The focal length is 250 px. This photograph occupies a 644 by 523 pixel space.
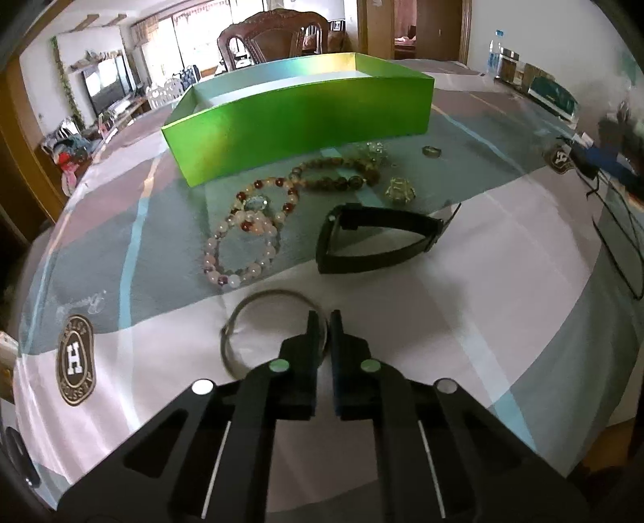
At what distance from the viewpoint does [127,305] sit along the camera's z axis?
14.1 cm

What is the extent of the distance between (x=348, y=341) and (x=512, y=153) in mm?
330

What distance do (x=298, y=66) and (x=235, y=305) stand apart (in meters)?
0.368

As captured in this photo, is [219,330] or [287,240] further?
[287,240]

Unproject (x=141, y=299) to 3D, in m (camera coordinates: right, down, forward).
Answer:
(-0.133, 0.033, 0.144)

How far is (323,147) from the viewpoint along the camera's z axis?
0.233 meters

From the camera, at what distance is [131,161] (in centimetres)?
29.2

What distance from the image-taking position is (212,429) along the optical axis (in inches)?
2.13

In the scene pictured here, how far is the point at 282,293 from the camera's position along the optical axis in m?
0.143

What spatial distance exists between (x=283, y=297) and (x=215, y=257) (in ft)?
0.198

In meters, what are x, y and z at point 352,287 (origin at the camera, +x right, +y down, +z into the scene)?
(0.017, 0.019, 0.143)

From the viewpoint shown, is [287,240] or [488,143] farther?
[488,143]

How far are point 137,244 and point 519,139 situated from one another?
1.700ft

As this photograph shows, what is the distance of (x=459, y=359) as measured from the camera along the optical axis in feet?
0.364

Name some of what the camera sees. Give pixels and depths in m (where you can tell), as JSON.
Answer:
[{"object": "brown bead bracelet", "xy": [338, 174]}, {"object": "black watch strap", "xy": [374, 241], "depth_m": 0.162}, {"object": "open green box", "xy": [305, 117], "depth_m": 0.199}, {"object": "ring", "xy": [432, 151]}, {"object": "thin silver bangle", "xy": [241, 309]}, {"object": "small glass ornament", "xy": [399, 191]}]

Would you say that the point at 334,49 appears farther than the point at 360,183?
Yes

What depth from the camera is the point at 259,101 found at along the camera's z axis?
173mm

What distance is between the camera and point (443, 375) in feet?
0.352
